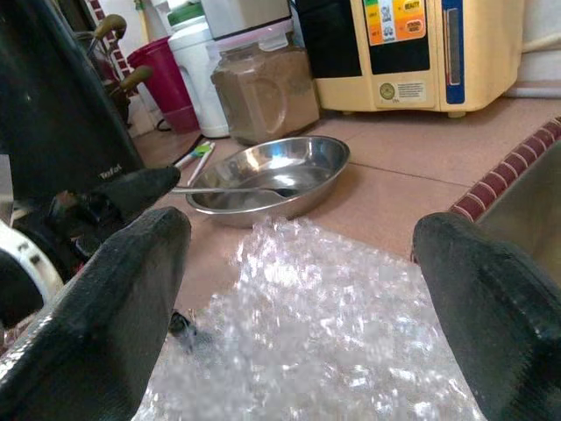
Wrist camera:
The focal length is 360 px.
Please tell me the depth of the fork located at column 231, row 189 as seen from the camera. Looks like 14.3 inches.
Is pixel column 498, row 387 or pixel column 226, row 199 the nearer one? The closer one is pixel column 498, row 387.
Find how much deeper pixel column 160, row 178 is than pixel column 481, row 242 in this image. Approximately 7.7 inches.
